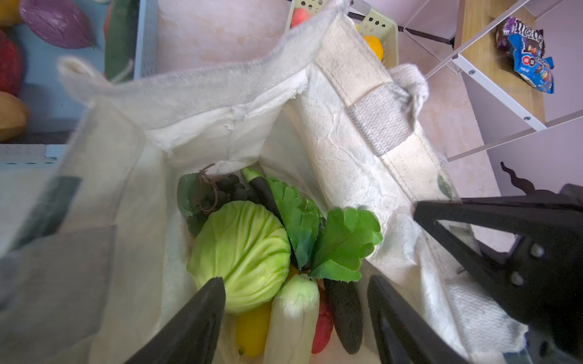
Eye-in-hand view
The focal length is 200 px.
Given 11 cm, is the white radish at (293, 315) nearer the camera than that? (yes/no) no
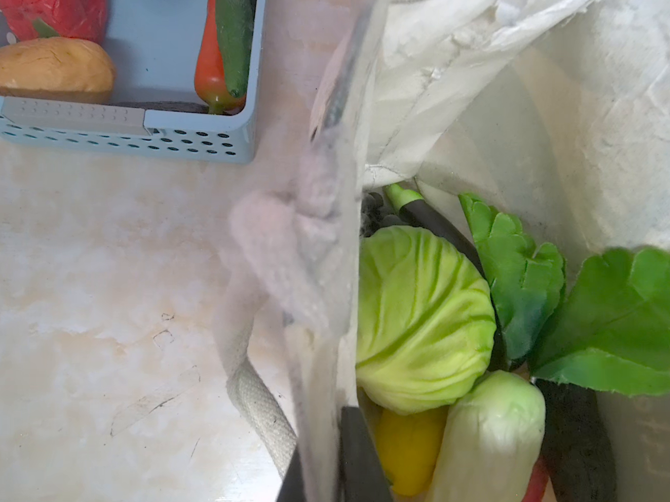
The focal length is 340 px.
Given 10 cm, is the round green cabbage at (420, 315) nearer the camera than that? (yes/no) no
